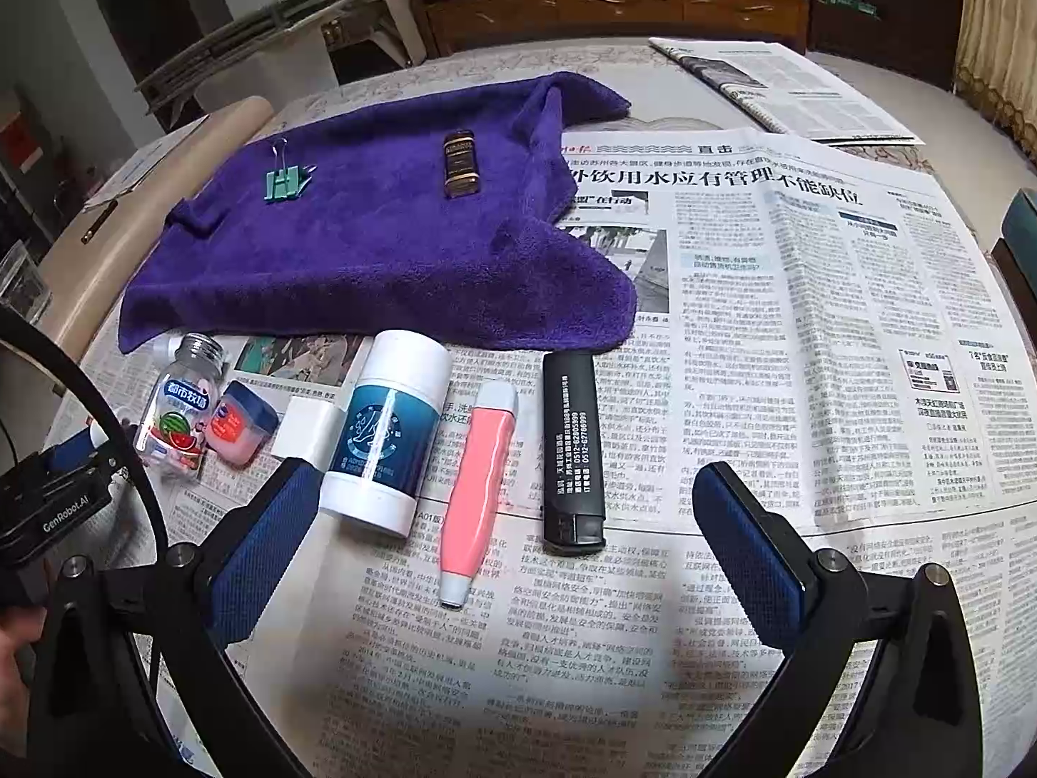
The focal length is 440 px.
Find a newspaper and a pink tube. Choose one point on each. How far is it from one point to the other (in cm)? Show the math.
Newspaper: at (825, 335), depth ≈ 16.3 cm
Pink tube: at (468, 524), depth ≈ 14.3 cm
Offset across the image ≈ 17.2 cm
Depth offset = 16.3 − 14.3 = 2.0 cm
Total distance = √(offset across the image² + depth offset²) = √(17.2² + 2.0²) = 17.3 cm
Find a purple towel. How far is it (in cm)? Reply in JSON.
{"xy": [373, 250], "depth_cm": 25.4}
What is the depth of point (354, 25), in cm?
165.3
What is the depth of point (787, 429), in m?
0.146
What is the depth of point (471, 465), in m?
0.156
